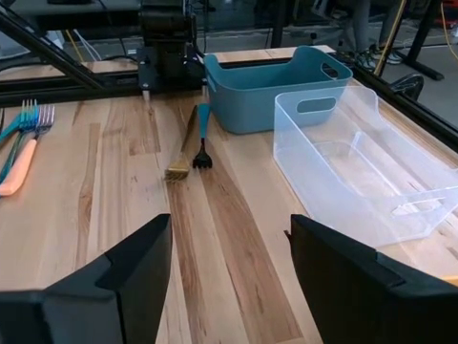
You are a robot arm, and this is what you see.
**Question:** Suppose an object were set at the exact midpoint of the orange handle at [10, 186] and the thin gold utensil at [176, 172]. Would it show up left of the orange handle at [10, 186] in the image?
**Answer:** no

**Question:** For a person standing opposite the camera and facing it, which side of the orange handle at [10, 186] is the thin gold utensil at [176, 172] on from their point of view, left or right?
**Answer:** left

